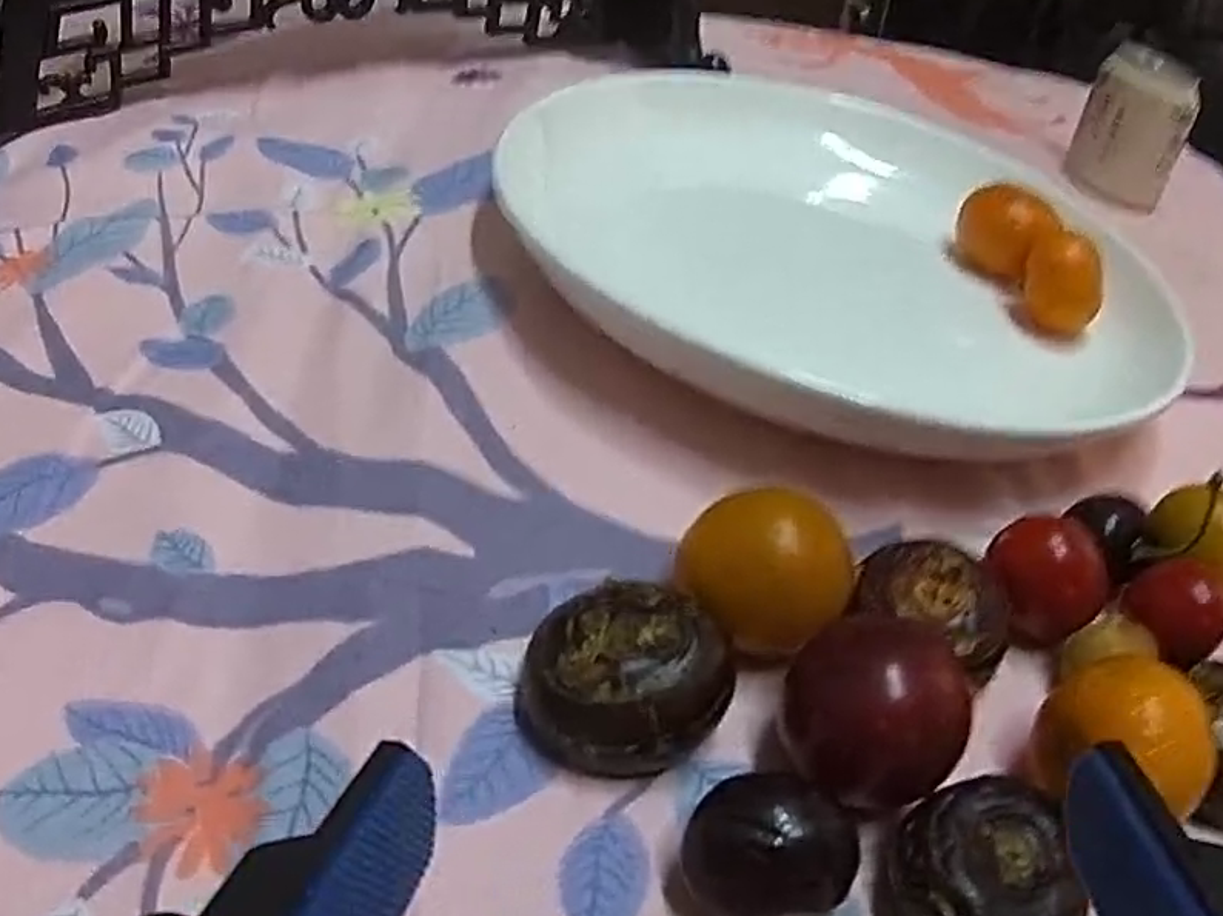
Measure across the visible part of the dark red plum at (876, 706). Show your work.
Physical size ≈ 3.7 cm
Opposite edges: (797, 656), (959, 759)
Size in pixels = √((959 - 797)² + (759 - 656)²) = 192 px
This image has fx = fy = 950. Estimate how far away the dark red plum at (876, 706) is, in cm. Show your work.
Depth = focal length · physical size / size in pixels = 950 · 3.7 / 192 = 18.3 cm
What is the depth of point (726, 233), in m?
0.345
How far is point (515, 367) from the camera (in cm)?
26.0
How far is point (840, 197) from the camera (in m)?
0.391
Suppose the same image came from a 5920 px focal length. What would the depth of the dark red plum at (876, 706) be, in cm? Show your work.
Depth = focal length · physical size / size in pixels = 5920 · 3.7 / 192 = 114.1 cm
